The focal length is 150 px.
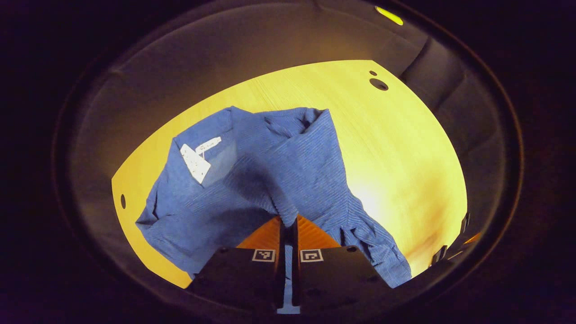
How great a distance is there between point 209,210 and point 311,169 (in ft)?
0.56

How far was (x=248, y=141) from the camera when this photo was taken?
215 mm

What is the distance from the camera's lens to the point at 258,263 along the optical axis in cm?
6.3

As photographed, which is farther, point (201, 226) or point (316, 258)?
point (201, 226)

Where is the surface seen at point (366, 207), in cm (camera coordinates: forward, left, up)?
(21.6, -13.8, -8.2)

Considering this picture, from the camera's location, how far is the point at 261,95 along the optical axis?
27.2cm

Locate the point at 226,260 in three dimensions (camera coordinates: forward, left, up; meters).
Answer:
(0.061, 0.036, -0.063)

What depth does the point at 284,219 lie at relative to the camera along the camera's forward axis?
132 millimetres

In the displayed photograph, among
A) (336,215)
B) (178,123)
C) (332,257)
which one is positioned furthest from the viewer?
(178,123)

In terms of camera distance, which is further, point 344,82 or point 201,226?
point 344,82

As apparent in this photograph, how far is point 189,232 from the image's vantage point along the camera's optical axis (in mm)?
181

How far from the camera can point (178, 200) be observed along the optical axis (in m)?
0.20

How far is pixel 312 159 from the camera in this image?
0.20 meters

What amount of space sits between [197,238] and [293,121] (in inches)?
11.06

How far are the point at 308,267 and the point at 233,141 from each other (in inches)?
8.70

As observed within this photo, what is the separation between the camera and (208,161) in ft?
0.71

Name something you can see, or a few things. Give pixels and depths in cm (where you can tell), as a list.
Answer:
- white label (195, 162): 21.5 cm
- sleeve (270, 189)
- blue ribbed jacket (252, 180)
